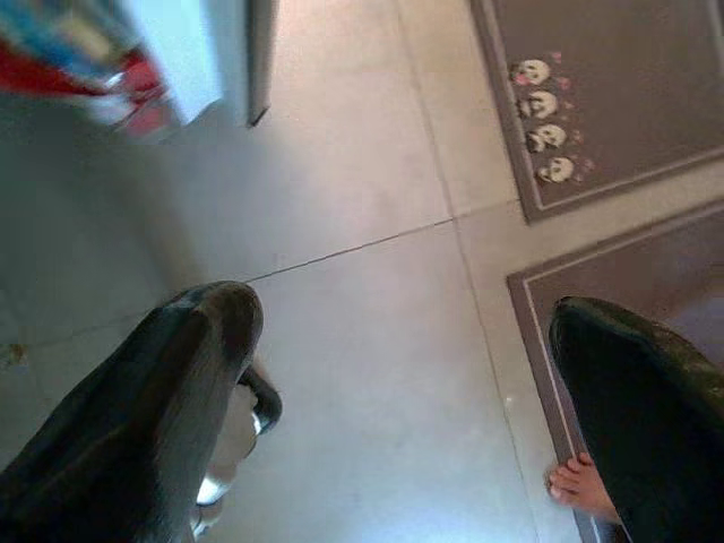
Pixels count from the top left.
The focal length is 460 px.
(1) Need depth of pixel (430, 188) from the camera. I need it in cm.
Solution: 69.1 cm
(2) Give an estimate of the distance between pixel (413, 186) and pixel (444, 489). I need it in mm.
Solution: 462 mm
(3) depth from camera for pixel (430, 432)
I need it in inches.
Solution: 27.1 in
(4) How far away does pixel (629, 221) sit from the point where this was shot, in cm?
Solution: 76.8 cm
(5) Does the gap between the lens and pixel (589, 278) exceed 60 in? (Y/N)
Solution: N
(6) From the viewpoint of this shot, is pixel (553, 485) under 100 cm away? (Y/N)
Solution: Y
